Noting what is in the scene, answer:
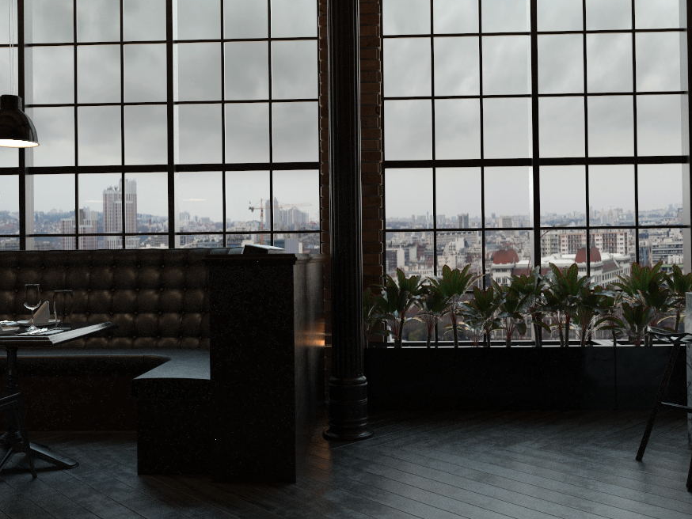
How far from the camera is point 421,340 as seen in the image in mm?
5688

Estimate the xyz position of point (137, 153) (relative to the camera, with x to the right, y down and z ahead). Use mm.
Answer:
(-1717, -871, 5786)

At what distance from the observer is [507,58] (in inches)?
222

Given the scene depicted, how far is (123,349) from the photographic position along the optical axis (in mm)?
4873

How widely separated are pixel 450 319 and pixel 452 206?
3.00 ft

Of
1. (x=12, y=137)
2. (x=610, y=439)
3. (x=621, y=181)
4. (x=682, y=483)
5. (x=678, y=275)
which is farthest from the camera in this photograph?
(x=621, y=181)

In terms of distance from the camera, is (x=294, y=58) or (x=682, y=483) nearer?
(x=682, y=483)

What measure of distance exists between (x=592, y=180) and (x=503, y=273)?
3.38 feet

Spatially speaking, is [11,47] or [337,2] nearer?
[337,2]

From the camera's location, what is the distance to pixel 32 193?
19.1 ft

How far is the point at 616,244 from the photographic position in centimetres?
561

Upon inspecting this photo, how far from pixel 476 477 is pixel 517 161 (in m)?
2.88

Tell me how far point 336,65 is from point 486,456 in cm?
251

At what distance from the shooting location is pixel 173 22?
5.72 meters

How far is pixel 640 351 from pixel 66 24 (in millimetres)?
5202

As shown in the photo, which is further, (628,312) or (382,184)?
(382,184)

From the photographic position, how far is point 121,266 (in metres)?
5.21

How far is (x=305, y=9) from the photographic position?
18.7 ft

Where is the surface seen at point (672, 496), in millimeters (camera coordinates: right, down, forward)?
(1517, 1100, 3262)

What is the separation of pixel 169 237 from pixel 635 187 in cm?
376

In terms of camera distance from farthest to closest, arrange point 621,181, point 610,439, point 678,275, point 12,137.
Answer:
point 621,181 > point 678,275 > point 610,439 > point 12,137

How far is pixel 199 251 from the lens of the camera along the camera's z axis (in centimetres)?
517

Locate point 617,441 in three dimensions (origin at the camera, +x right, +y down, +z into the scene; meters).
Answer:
(1.64, 1.09, 4.22)
